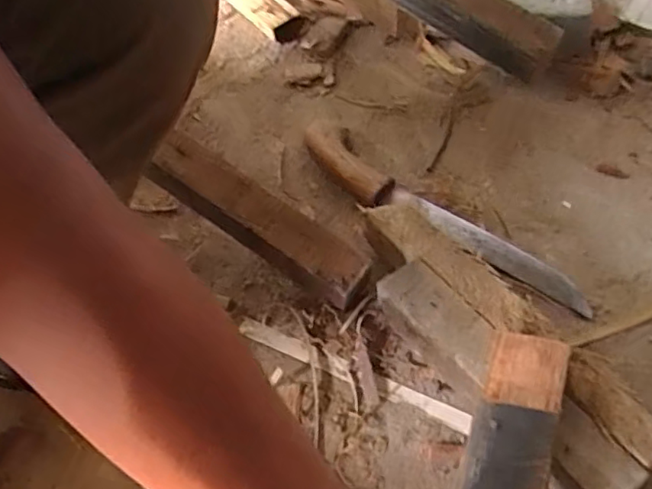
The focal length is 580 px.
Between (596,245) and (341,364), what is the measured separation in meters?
0.275

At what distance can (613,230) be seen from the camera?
0.553 meters

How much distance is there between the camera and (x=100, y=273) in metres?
0.209

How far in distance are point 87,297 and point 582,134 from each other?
57.4 cm

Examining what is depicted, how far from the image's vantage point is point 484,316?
45.7 centimetres

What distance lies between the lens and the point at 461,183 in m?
0.616

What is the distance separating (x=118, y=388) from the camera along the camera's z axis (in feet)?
0.706

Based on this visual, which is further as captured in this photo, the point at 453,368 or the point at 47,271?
the point at 453,368

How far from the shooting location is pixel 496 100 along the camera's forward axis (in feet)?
2.253

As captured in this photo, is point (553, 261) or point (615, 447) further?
point (553, 261)

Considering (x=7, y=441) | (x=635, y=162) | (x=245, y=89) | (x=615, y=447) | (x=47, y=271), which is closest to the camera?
(x=47, y=271)

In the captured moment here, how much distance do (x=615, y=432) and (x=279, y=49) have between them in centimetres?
61.6

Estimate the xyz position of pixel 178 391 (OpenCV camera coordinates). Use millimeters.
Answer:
(-52, 53, 219)

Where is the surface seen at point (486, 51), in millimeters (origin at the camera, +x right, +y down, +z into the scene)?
(185, -218, 655)

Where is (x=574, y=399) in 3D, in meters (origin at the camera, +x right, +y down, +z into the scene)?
(0.186, 0.116, 0.410)

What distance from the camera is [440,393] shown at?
49.6 cm

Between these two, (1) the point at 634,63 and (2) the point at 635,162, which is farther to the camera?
(1) the point at 634,63

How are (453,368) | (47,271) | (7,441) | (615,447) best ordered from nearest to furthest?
1. (47,271)
2. (615,447)
3. (453,368)
4. (7,441)

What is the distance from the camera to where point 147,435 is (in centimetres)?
22.3

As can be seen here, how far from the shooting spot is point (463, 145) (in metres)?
0.653

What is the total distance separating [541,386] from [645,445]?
8.5 centimetres

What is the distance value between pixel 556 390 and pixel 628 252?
0.219 metres

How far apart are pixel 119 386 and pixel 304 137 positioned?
0.490m
